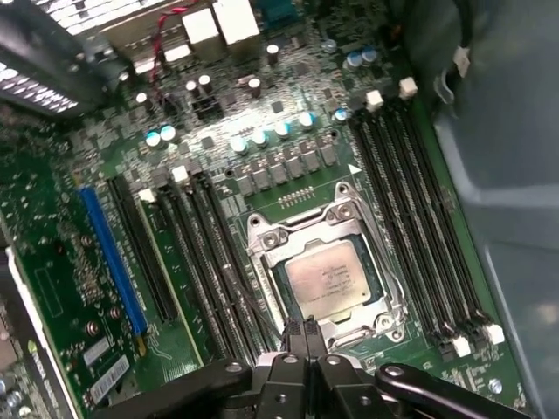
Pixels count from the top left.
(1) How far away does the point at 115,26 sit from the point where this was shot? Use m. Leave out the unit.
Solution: 0.167
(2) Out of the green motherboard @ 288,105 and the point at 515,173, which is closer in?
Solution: point at 515,173
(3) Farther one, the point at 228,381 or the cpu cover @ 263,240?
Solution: cpu cover @ 263,240
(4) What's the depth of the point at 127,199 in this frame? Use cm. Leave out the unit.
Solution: 19.9
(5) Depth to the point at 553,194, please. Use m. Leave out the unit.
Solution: 0.140
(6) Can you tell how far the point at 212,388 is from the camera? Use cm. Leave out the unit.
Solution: 9.6
